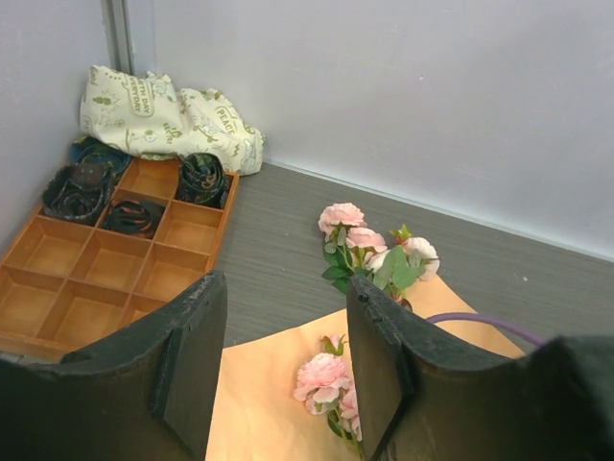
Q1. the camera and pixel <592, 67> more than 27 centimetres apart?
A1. yes

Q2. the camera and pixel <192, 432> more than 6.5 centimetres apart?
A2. yes

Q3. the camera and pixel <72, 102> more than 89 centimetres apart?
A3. no

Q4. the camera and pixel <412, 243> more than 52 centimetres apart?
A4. yes

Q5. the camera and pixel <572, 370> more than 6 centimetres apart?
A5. no

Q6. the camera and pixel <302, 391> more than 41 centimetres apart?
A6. yes

